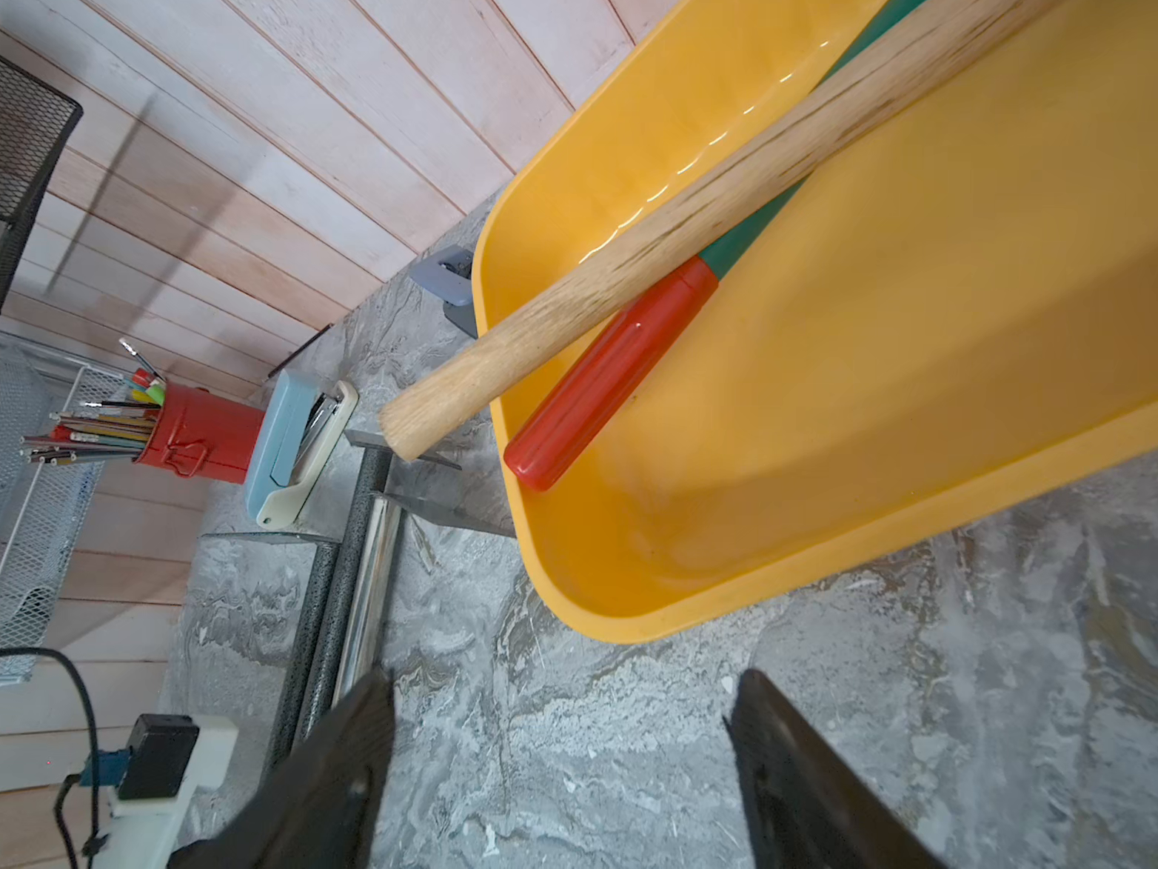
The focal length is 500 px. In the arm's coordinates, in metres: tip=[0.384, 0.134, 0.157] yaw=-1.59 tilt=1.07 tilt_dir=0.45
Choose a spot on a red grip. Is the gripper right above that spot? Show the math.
Red grip: pixel (614, 364)
Going straight down, the gripper lands at: (798, 686)
Offset right in the picture ≈ -0.028 m
Offset up in the picture ≈ 0.110 m
Picture right, in the arm's axes = (cos(yaw), sin(yaw)) = (cos(-1.59), sin(-1.59)) = (-0.019, -1.000)
Picture up, in the arm's axes = (-sin(yaw), cos(yaw)) = (1.000, -0.019)
Move = offset right · picture right + offset up · picture up = -0.028 · (-0.019, -1.000) + 0.110 · (1.000, -0.019) = (0.111, 0.026) m
New position = tip + move = (0.384, 0.134) + (0.111, 0.026) = (0.495, 0.160) m
Distance to move = √(0.111² + 0.026²) = 0.114 m
Lined up (within 0.02 m)? 0.114 ≥ 0.02, so no
